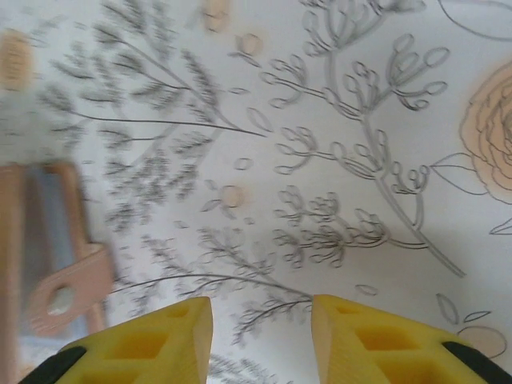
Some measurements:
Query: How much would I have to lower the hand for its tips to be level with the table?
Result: 2.6 cm
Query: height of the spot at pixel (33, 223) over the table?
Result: 1.8 cm
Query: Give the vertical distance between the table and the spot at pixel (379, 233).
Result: 0.0 cm
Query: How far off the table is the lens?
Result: 10.5 cm
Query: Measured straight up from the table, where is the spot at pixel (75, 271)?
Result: 1.8 cm
